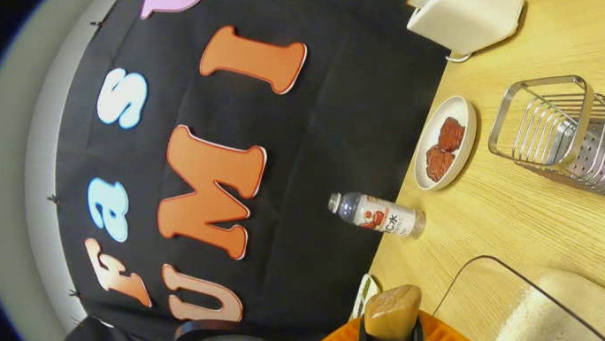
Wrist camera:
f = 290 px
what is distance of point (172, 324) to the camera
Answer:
35.8 in.
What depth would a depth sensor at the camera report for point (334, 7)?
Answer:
26.8 in.
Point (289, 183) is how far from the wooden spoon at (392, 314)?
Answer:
26.8 in.
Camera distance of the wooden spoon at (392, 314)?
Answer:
4.0 in.
